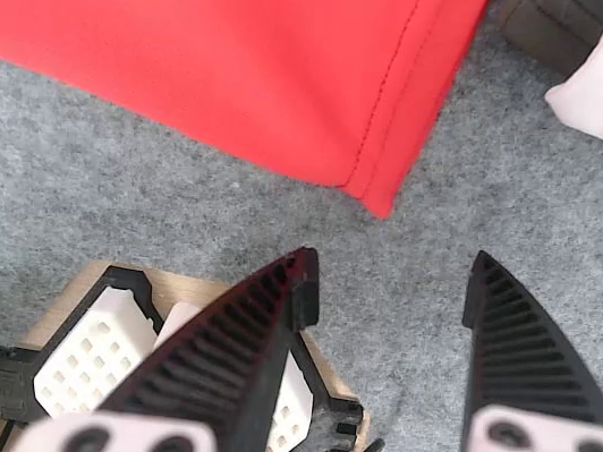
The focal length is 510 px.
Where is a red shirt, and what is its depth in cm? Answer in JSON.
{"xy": [263, 33], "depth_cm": 15.1}
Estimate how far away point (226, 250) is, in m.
0.19
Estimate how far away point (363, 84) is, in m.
0.16
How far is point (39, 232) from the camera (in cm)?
19.0
